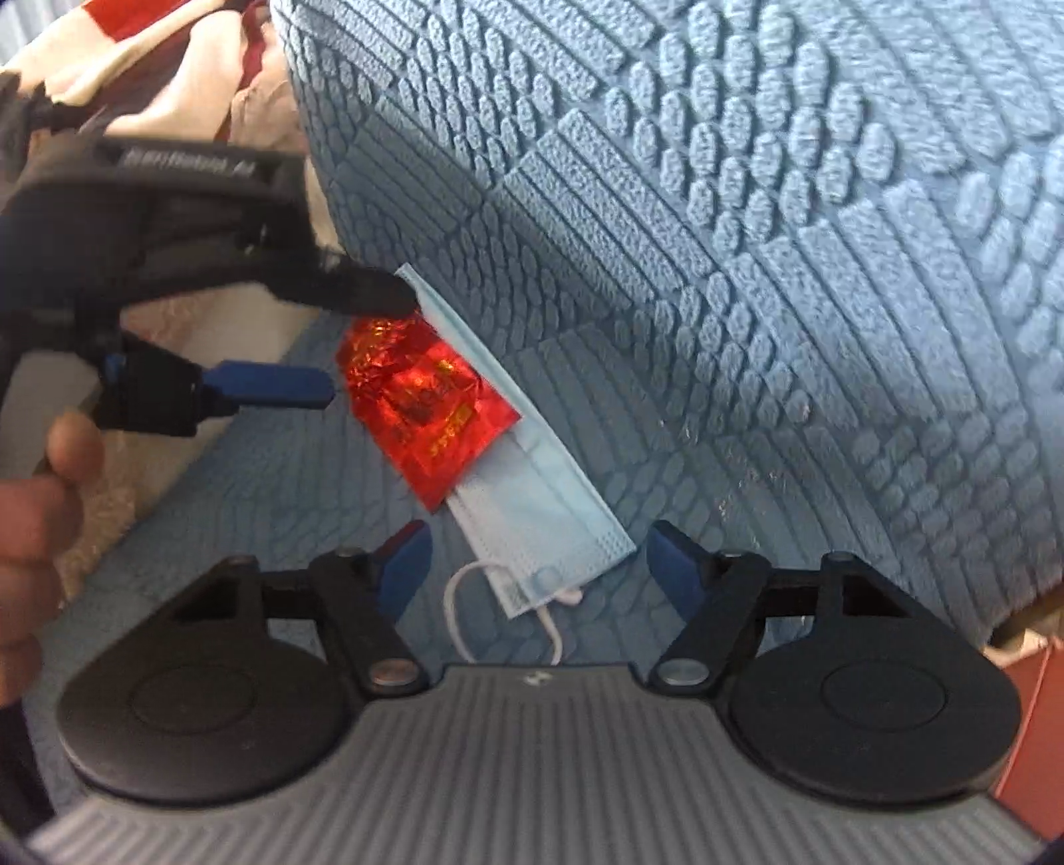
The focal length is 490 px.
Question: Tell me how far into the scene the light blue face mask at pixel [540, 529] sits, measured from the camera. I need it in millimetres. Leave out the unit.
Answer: 180

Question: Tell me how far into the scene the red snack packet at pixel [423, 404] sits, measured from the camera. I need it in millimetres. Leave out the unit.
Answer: 197

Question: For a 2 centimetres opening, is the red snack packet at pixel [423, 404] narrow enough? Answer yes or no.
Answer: no

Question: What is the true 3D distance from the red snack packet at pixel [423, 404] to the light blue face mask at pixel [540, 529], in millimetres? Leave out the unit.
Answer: 69

